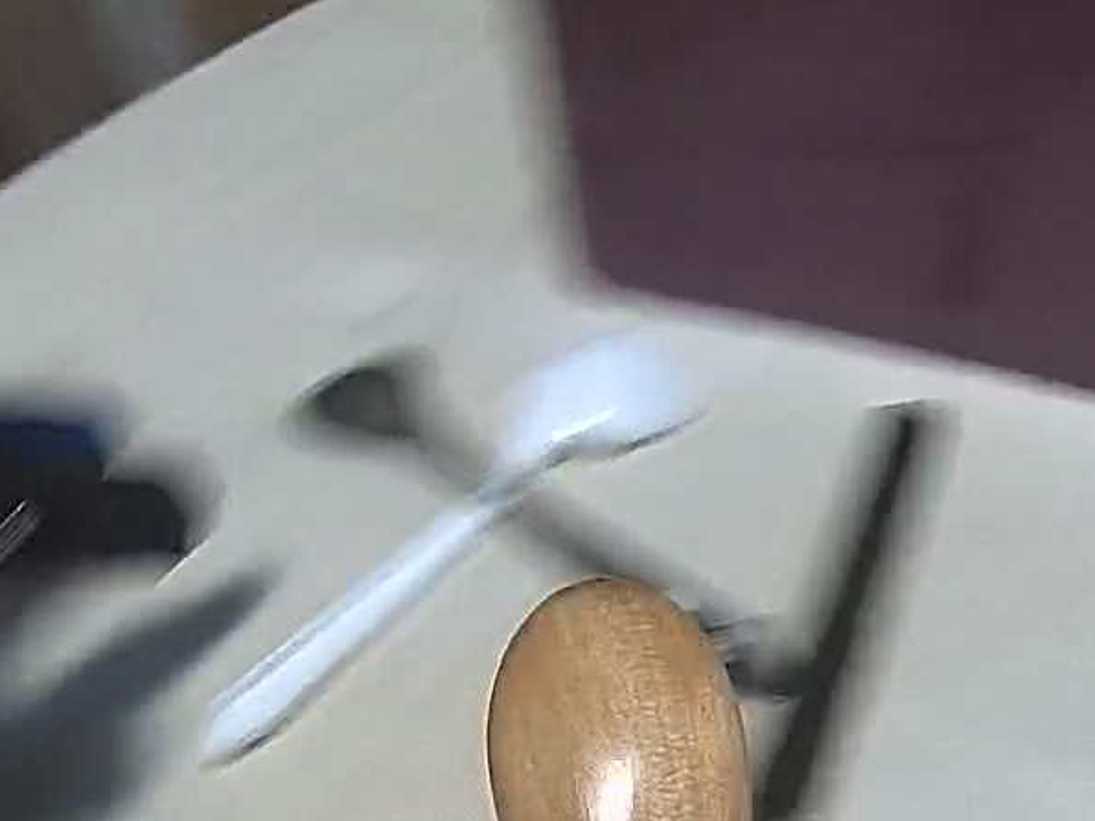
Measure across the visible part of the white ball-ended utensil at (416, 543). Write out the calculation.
Physical size ≈ 10.9 cm
Edge pixels: (246, 672), (666, 356)
Size in pixels = √((666 − 246)² + (672 − 356)²) = 526 px
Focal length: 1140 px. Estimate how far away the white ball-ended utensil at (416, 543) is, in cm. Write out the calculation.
Distance from the camera = focal length × physical size / size in pixels = 1140 × 10.9 / 526 = 23.6 cm
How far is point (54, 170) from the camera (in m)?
0.365
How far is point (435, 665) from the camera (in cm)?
20.2
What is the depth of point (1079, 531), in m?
0.213
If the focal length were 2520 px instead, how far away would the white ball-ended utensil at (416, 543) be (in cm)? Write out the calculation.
Distance from the camera = focal length × physical size / size in pixels = 2520 × 10.9 / 526 = 52.2 cm
